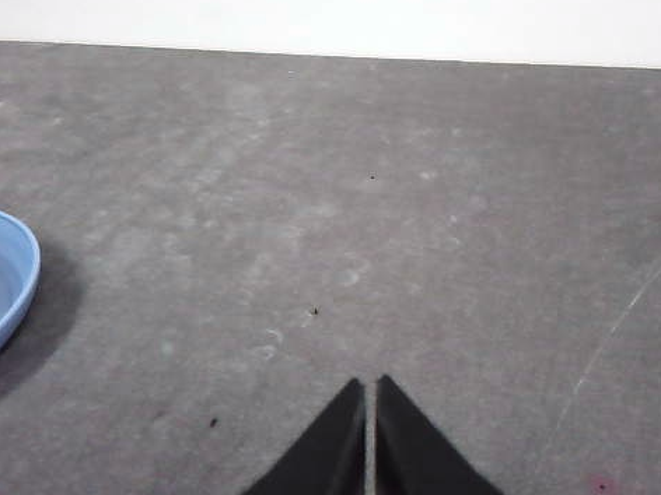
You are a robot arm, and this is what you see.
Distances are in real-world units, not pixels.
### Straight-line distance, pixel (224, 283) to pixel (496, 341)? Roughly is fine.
15cm

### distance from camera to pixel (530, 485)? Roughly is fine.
24cm

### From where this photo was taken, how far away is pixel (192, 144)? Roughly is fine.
51cm

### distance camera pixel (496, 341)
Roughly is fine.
31cm

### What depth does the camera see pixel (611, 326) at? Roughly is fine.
31cm

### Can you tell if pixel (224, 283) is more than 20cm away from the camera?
yes

